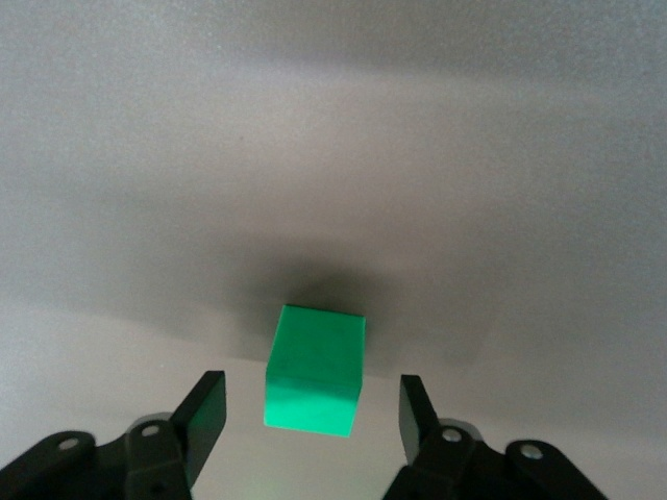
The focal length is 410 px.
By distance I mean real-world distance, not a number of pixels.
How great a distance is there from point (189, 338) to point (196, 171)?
0.09 m

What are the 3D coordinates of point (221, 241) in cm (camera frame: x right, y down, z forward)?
(-4.3, -0.5, 15.2)

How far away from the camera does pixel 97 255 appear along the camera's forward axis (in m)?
0.16

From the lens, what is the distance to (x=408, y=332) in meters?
0.17

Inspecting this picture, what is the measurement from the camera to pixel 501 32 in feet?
0.33

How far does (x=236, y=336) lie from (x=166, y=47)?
0.391 ft

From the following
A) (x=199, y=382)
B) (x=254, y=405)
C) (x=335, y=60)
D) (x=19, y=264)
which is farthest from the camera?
(x=254, y=405)

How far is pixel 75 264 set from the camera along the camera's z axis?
167mm

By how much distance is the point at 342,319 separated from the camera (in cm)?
16.5

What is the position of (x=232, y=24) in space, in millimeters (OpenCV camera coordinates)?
(-27, -61, 107)

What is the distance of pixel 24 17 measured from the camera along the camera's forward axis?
111 millimetres

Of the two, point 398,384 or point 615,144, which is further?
point 398,384

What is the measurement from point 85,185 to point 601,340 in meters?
0.21

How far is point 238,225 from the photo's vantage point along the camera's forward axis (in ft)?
0.48

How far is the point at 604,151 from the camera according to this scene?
11.7cm

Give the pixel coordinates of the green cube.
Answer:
(315, 367)

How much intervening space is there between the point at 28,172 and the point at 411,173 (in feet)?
0.44

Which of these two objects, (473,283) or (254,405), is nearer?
(473,283)
